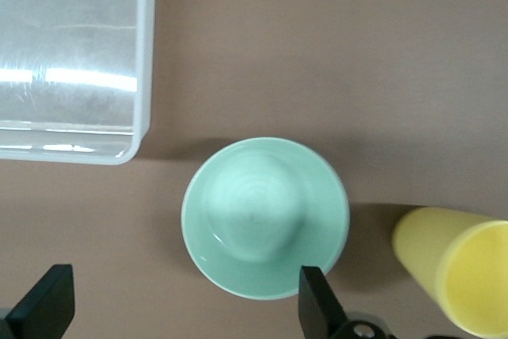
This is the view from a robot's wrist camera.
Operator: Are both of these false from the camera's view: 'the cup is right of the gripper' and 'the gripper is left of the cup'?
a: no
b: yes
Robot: a
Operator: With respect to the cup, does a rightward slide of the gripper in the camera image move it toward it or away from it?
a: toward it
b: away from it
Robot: a
